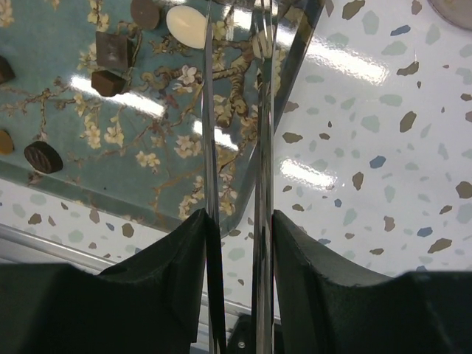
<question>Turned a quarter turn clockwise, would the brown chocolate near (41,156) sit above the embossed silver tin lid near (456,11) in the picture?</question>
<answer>Yes.</answer>
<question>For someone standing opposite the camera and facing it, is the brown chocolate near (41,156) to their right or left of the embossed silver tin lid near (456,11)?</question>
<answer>Right.</answer>
